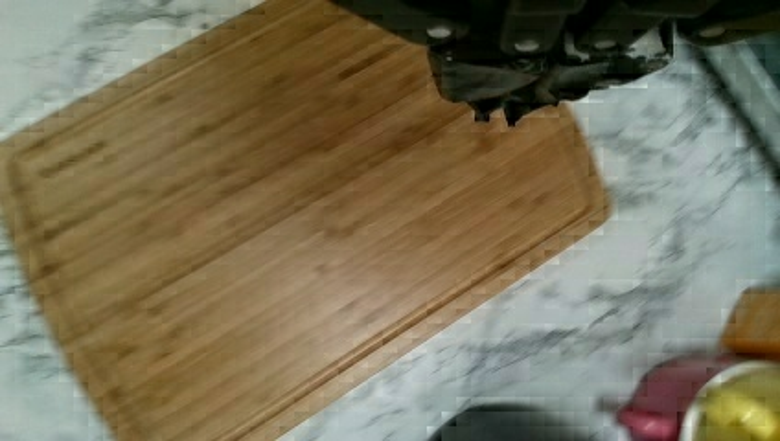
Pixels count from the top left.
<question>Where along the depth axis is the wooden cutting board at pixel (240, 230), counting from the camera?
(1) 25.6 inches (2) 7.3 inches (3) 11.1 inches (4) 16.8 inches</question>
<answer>(4)</answer>
